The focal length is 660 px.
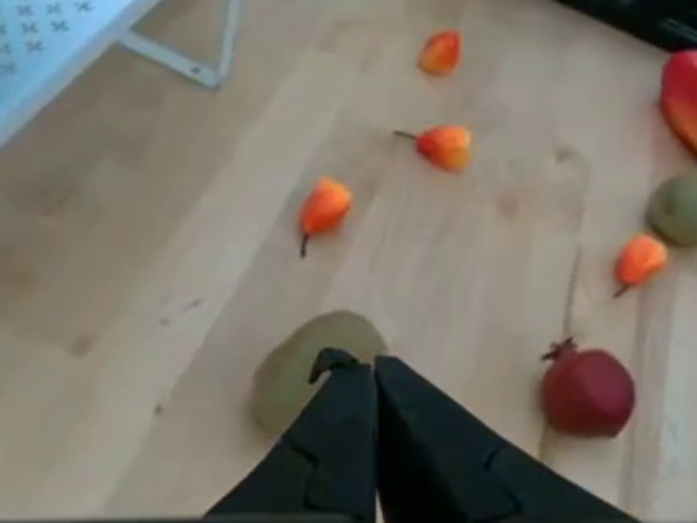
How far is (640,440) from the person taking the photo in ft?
1.279

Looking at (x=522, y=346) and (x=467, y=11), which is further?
(x=467, y=11)

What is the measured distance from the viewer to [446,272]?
1.380 ft

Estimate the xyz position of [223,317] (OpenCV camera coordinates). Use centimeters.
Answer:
(-6.8, 3.1, 35.6)

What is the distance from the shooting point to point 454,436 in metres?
0.077

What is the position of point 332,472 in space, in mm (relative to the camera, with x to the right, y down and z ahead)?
(-2, 21, 67)

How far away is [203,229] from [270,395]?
4.90 inches

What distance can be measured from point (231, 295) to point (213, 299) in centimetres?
1.1

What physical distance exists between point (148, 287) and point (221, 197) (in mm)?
80

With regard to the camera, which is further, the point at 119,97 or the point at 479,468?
the point at 119,97

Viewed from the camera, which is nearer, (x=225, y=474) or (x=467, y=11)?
(x=225, y=474)

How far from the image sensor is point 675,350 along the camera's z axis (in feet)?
1.436

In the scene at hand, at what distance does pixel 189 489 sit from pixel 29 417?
0.081 meters

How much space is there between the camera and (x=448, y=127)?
469 mm

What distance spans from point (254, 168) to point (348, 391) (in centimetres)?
34.9

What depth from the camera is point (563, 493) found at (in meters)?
0.064

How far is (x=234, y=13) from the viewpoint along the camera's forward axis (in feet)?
1.369

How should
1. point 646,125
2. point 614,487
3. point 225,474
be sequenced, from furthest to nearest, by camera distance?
point 646,125 → point 614,487 → point 225,474

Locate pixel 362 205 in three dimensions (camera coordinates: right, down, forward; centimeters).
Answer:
(0.8, -3.6, 43.3)

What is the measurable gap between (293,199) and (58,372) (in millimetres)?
177

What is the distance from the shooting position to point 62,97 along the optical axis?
0.414m

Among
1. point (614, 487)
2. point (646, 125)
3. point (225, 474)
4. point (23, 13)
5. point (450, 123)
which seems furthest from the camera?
point (646, 125)

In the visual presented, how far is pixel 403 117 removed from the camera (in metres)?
0.494
